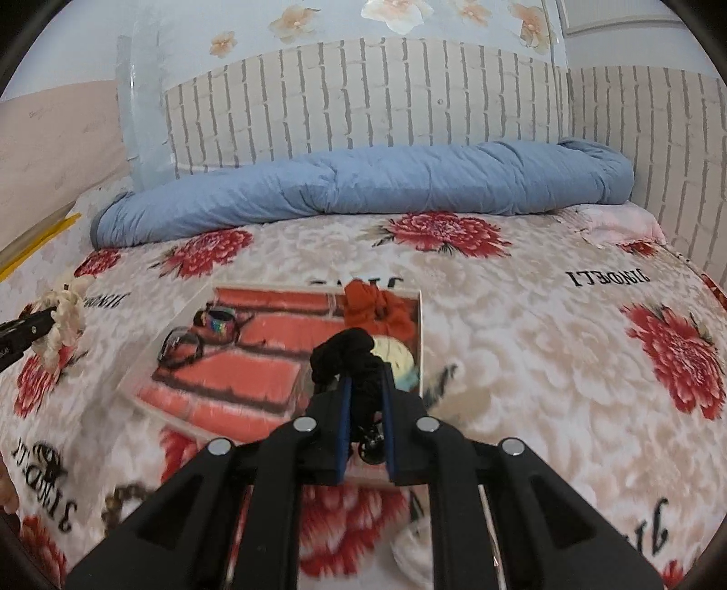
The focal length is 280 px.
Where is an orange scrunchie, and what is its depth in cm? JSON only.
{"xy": [380, 312], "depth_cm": 32.4}
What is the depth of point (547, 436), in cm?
19.4
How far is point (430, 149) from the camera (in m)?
0.765
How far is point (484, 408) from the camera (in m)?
0.238
